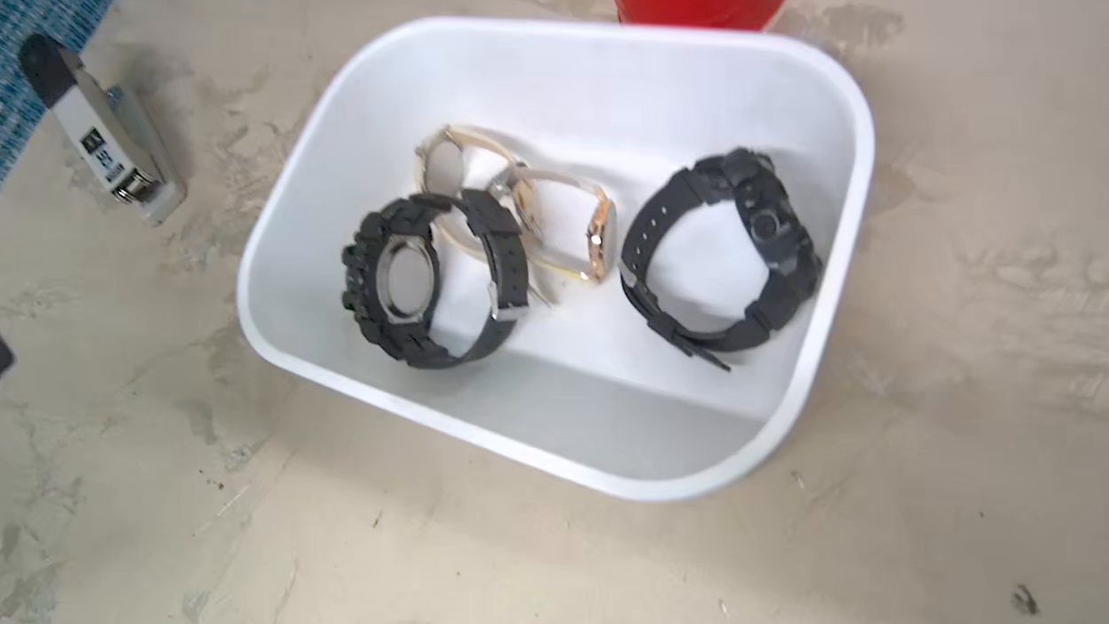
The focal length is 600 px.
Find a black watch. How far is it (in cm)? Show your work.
Position in the image: (727, 177)
Endpoints: (663, 186), (780, 327)
Size in the image = sqrt((780 - 663)**2 + (327 - 186)**2) = 183 px
Physical size ~ 7.7 cm
Distance from the camera = focal length * physical size / size in the image = 600 * 7.7 / 183 = 25.2 cm
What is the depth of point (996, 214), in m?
0.245
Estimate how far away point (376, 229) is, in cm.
27.0
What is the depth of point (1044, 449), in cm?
21.4
